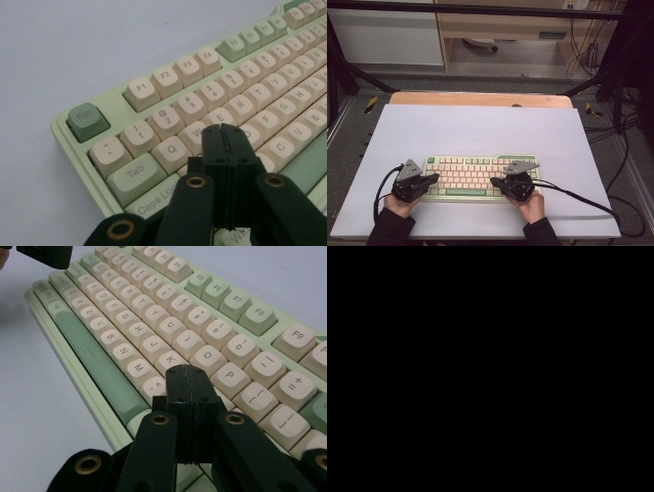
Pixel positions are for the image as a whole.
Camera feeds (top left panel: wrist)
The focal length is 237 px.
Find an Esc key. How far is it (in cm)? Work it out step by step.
Pixel: (87, 120)
Opposite edges: (70, 130), (100, 113)
Span in pixels = sqrt((100 - 70)^2 + (130 - 113)^2) = 34 px
Real span: about 2.0 cm
Depth = focal length * real span / span in pixels = 237 * 2.0 / 34 = 13.9 cm
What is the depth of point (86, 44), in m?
0.23
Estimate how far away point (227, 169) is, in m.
0.07
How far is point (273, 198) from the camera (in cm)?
6.1
